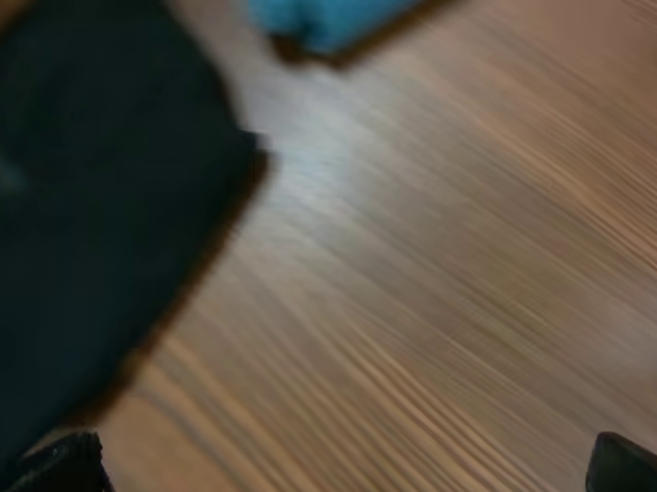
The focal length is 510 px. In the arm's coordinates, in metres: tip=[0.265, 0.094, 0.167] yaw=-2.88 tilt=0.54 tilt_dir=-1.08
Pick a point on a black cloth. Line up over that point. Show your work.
Black cloth: pixel (22, 255)
Spot straight below the gripper: (392, 366)
Gap right in the picture ~ -0.189 m
Gap up in the picture ~ 0.056 m
Picture right, in the arm's axes = (cos(yaw), sin(yaw)) = (cos(-2.88), sin(-2.88)) = (-0.966, -0.259)
Picture up, in the arm's axes = (-sin(yaw), cos(yaw)) = (0.259, -0.966)
Move = gap right * picture right + gap up * picture up = -0.189 * (-0.966, -0.259) + 0.056 * (0.259, -0.966) = (0.197, -0.005) m
New position = tip + move = (0.265, 0.094) + (0.197, -0.005) = (0.462, 0.089) m
Distance to move = sqrt(0.197**2 + (-0.005)**2) = 0.197 m
Lined up to begin with (within 0.02 m)? 0.197 >= 0.02, so no
